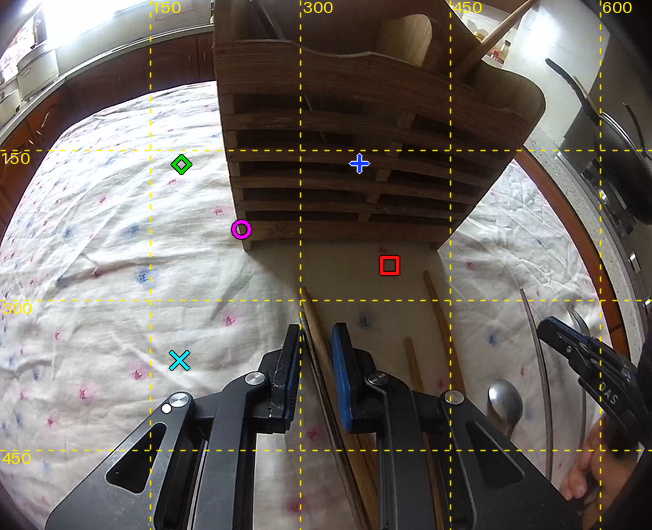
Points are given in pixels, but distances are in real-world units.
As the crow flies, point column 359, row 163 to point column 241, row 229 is 7cm.
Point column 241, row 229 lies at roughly 13cm from the camera.
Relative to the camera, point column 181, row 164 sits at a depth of 18cm.
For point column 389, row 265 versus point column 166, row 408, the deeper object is point column 389, row 265.
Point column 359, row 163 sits 10cm from the camera.
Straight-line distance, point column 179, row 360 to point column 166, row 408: 5cm.
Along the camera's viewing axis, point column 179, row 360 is 11cm out.
